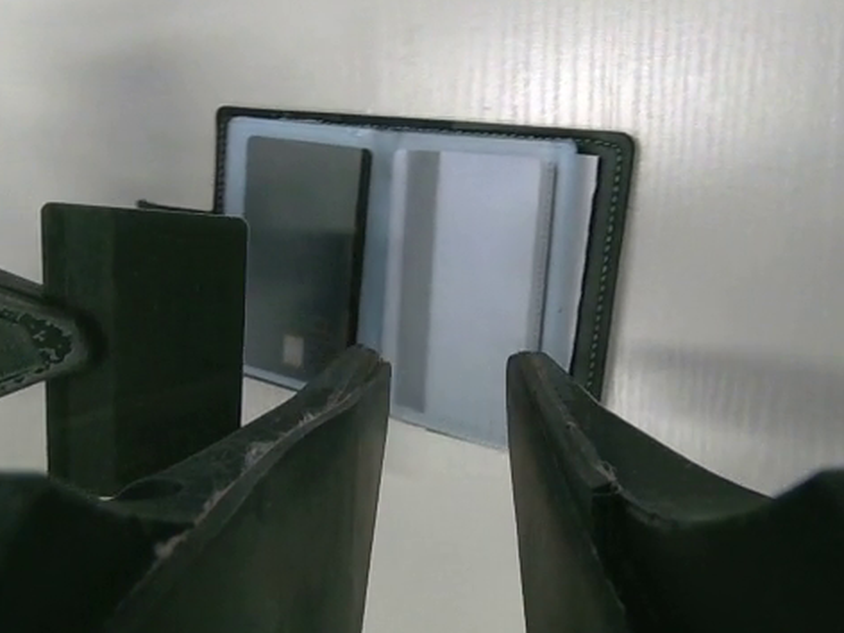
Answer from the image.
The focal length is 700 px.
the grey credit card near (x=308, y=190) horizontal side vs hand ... left
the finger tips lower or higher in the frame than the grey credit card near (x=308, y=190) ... lower
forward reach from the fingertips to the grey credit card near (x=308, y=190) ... 3.9 in
